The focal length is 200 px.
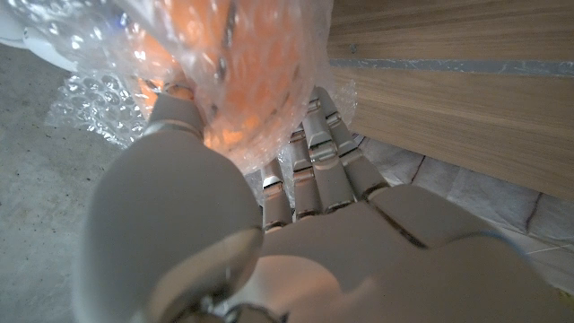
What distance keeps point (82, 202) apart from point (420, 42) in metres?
0.965

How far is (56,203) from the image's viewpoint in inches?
24.58

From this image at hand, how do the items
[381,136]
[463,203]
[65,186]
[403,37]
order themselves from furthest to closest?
[65,186] > [381,136] > [463,203] > [403,37]

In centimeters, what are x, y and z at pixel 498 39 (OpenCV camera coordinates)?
(22.1, -12.0, 20.5)

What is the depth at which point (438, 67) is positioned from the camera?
0.882 ft

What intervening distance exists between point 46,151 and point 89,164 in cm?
9.7

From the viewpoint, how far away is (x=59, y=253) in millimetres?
662

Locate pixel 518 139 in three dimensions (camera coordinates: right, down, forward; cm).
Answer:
(34.0, -3.6, 28.7)

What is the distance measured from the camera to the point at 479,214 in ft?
1.245

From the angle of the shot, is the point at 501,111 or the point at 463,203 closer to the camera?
the point at 501,111

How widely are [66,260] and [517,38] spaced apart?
115.3cm

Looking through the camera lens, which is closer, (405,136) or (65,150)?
(405,136)

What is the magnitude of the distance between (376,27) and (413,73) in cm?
8.6

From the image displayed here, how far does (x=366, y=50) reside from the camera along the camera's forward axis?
0.319 meters

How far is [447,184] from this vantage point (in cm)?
43.1

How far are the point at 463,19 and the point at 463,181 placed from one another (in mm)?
329

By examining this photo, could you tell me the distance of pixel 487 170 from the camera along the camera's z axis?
38.5cm

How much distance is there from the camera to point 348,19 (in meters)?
0.290

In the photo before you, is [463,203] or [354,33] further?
[463,203]

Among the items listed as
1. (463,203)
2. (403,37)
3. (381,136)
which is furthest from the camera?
(381,136)

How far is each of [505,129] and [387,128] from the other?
0.676ft

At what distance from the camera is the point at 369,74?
35.8 centimetres

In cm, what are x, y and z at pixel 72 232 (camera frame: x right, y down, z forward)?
(-70.3, 20.3, 66.7)
